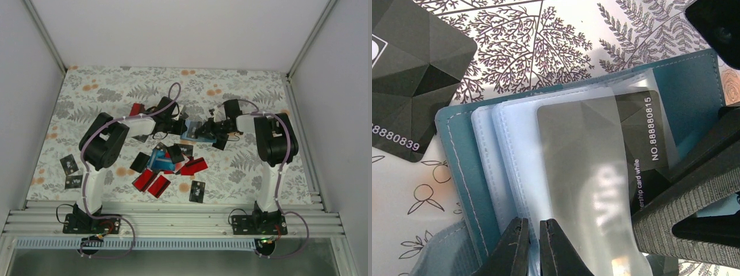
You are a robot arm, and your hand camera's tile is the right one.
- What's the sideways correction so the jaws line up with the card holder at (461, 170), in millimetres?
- From here, 27 millimetres left.
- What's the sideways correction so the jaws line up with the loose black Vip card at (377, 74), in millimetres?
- From here, 54 millimetres left.
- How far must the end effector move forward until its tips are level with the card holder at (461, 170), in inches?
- 0.3 inches in the pointing direction.
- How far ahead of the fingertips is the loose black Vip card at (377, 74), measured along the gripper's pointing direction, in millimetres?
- Estimated 16 millimetres.
